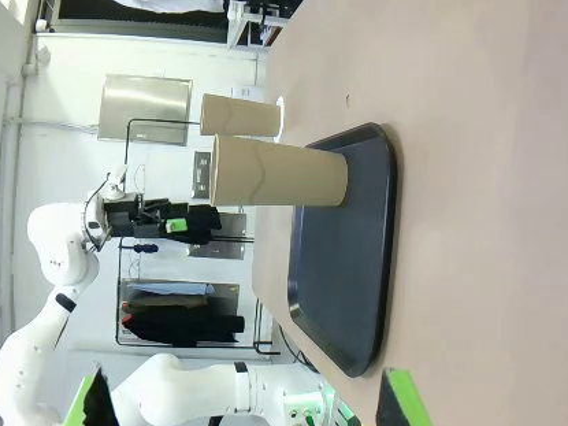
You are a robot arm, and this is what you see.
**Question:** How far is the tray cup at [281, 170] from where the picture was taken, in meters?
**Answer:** about 0.561 meters

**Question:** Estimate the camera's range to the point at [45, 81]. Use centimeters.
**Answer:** about 403.7 centimeters

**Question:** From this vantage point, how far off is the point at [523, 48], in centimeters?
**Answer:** about 28.5 centimeters

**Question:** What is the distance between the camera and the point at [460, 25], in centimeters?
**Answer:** about 35.8 centimeters

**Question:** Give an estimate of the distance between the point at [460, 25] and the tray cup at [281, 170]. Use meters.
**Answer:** about 0.268 meters

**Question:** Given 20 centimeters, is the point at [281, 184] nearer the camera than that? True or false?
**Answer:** false

